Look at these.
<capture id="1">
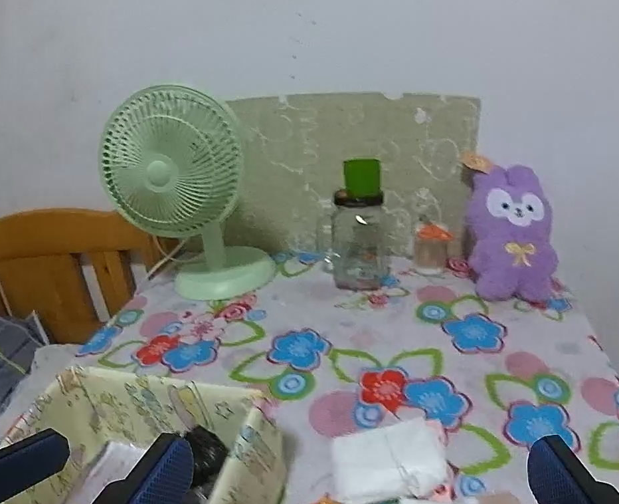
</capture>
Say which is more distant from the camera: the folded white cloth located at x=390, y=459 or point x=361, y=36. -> point x=361, y=36
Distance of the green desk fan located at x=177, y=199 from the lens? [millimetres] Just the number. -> 514
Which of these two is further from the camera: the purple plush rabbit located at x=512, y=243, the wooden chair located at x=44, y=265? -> wooden chair
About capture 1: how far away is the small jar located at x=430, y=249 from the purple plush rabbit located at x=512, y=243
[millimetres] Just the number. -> 131
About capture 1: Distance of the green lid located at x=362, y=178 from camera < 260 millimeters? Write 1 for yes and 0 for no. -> 0
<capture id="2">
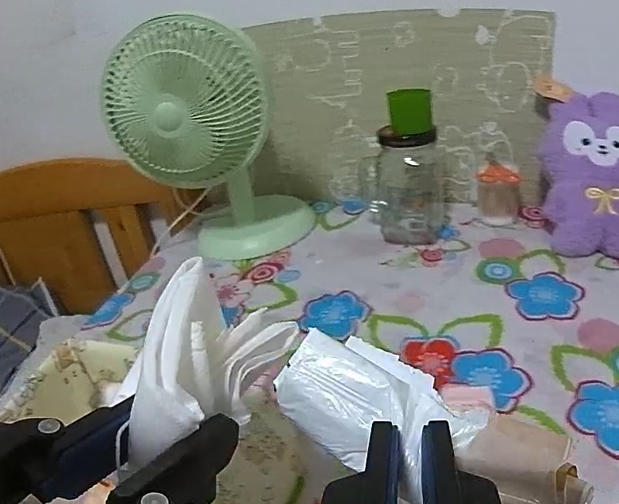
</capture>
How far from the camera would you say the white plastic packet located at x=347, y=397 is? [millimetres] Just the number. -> 124
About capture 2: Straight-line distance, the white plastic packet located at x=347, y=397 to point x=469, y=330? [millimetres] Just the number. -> 341
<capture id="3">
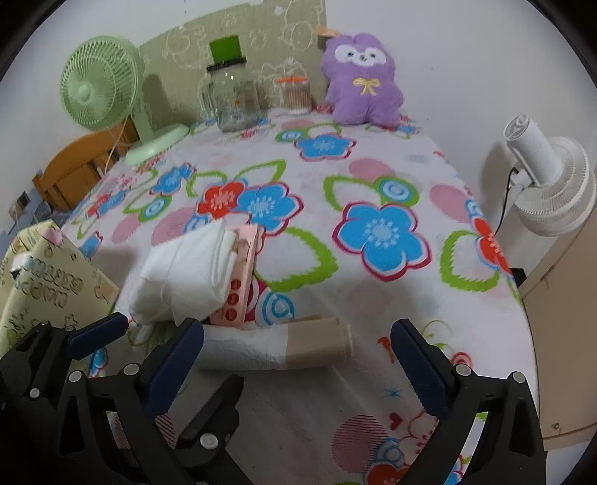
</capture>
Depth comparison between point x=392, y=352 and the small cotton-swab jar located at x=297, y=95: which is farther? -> small cotton-swab jar located at x=297, y=95
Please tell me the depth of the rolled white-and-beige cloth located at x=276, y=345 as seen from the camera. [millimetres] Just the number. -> 113
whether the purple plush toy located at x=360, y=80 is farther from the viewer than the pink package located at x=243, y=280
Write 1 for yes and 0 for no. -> 1
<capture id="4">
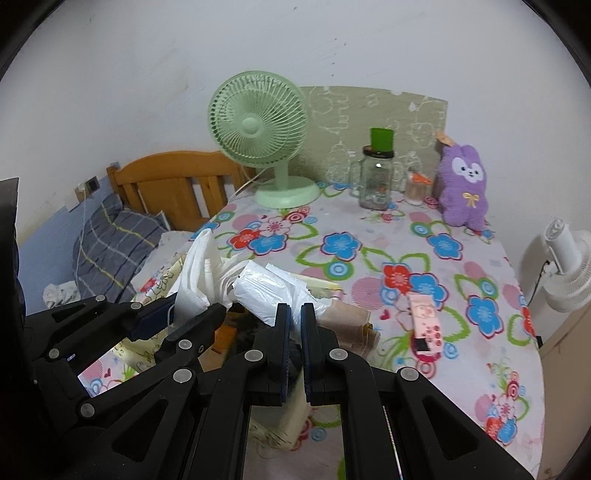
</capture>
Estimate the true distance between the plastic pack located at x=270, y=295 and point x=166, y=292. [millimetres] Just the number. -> 171
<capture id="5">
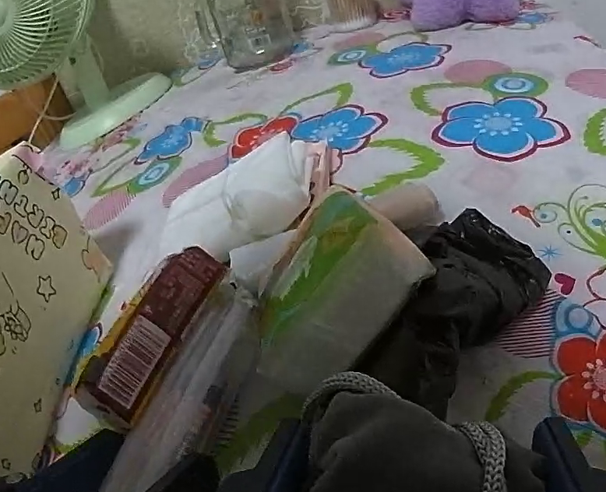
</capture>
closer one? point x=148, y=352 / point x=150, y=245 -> point x=148, y=352
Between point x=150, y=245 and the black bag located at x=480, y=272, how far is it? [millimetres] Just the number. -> 207
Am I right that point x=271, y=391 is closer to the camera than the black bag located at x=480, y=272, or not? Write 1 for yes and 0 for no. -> 0
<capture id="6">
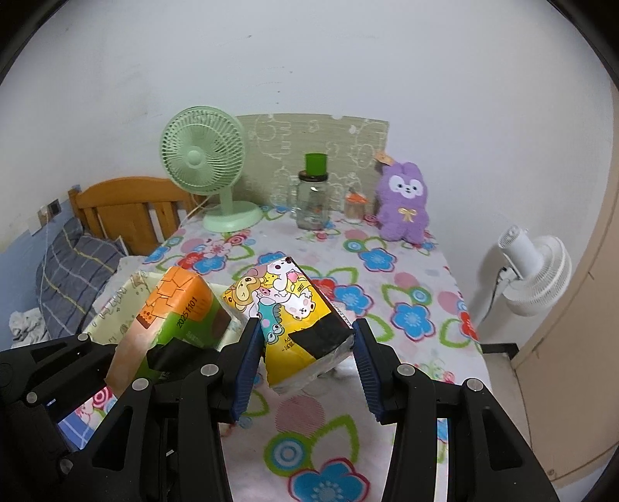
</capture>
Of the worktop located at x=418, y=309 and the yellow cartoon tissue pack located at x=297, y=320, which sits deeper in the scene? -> worktop
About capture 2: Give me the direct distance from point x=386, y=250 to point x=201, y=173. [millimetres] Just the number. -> 241
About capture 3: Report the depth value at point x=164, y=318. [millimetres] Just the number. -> 129
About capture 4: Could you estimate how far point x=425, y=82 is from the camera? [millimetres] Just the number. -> 366
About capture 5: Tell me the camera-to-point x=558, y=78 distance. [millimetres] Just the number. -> 298
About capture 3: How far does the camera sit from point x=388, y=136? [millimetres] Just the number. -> 294
